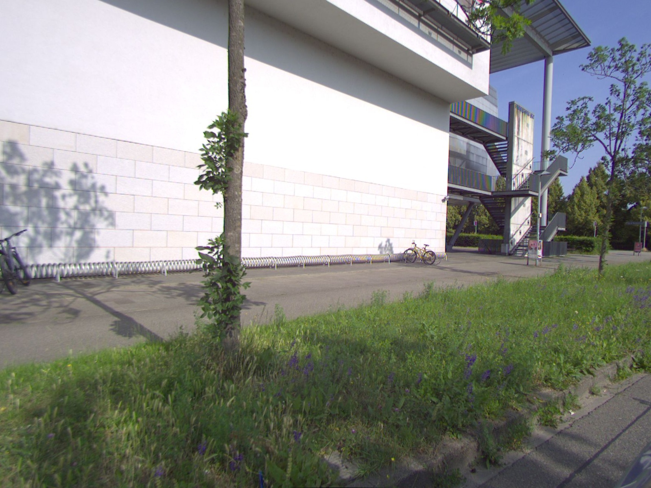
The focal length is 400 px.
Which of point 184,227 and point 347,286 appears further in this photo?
point 184,227

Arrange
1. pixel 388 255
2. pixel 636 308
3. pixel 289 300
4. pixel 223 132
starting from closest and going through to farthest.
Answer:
pixel 223 132, pixel 636 308, pixel 289 300, pixel 388 255

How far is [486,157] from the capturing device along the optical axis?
3308cm

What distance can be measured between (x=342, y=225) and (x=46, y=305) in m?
11.3

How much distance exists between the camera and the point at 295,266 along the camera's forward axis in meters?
14.8

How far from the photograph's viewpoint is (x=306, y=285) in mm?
10129

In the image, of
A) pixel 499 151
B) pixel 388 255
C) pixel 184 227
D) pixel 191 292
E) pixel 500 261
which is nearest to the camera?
pixel 191 292

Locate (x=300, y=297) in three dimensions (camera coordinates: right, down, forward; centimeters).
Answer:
(-50, 106, 838)

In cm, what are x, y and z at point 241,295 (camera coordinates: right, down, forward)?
(-174, 104, 845)

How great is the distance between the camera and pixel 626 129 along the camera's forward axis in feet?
37.8

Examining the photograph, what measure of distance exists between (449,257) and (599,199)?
163 ft

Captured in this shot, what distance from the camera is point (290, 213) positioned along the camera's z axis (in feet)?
48.8

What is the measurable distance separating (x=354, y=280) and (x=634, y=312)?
22.7ft

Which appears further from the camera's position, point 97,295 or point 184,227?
point 184,227

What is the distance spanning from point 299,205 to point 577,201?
190 ft

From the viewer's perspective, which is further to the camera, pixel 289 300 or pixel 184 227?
pixel 184 227

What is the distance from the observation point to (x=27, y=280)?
8.30 m

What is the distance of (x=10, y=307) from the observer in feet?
22.0

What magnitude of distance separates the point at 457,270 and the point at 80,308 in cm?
1250

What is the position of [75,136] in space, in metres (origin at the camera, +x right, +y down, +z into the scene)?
(-6.22, -2.57, 10.28)

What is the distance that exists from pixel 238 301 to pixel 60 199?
584 centimetres

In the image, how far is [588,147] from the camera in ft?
40.1

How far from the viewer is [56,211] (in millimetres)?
10079
